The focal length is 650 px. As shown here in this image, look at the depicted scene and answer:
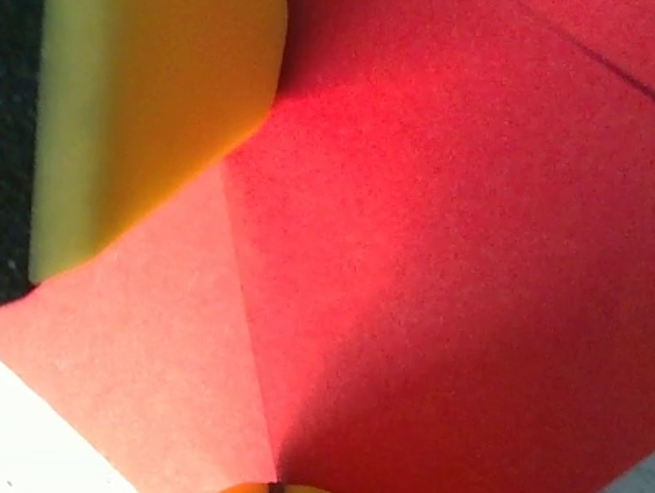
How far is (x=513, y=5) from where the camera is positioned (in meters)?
0.066

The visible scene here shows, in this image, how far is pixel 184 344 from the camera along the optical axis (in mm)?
95

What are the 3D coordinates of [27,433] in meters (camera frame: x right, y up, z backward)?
(-0.059, -0.037, -0.120)

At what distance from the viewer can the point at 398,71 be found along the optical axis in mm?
72

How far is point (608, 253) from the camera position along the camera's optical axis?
6.8 centimetres

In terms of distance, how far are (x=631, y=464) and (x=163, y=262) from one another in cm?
6.5

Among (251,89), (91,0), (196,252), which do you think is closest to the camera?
(91,0)

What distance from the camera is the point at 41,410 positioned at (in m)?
0.116

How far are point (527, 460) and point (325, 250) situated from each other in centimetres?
3.5

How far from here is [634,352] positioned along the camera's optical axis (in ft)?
0.226

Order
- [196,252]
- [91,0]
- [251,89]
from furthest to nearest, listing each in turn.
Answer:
[196,252], [251,89], [91,0]

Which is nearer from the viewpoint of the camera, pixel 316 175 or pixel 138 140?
pixel 138 140

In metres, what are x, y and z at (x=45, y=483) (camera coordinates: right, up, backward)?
(-0.056, -0.047, -0.121)

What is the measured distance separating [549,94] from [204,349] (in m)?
0.057

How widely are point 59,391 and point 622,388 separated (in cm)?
9.1

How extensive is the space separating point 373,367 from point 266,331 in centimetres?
1.6

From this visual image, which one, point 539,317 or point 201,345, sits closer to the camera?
point 539,317

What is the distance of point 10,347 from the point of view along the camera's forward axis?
11.5cm

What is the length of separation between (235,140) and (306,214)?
0.016m

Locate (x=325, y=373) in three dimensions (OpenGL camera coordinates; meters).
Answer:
(0.000, -0.017, -0.085)

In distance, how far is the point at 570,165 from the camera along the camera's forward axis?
0.068 metres

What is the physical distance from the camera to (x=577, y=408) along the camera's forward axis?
7.3 centimetres
